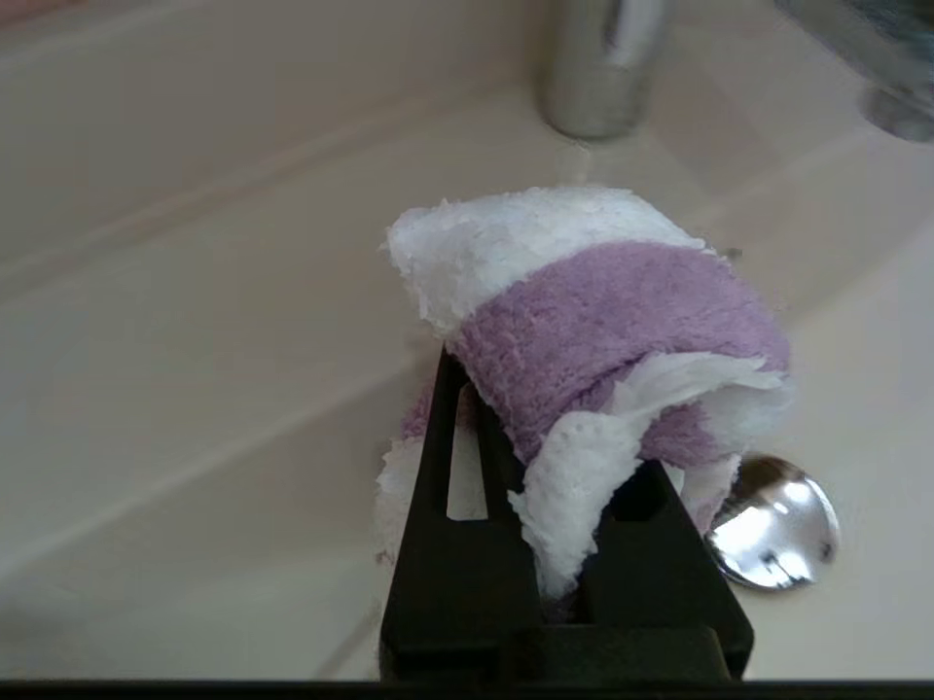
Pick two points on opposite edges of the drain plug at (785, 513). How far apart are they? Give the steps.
True size ≈ 6.6 cm
Opposite edges: (750, 588), (806, 472)
Size in pixels = √((806 - 750)² + (588 - 472)²) = 129 px
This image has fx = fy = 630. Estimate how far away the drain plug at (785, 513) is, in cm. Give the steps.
Depth = focal length × true size / size in pixels = 630 × 6.6 / 129 = 32.2 cm
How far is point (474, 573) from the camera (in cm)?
7.4
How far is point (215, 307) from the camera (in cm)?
26.7
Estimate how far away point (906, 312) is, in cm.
35.7
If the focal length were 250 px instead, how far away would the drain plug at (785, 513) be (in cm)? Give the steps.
Depth = focal length × true size / size in pixels = 250 × 6.6 / 129 = 12.8 cm
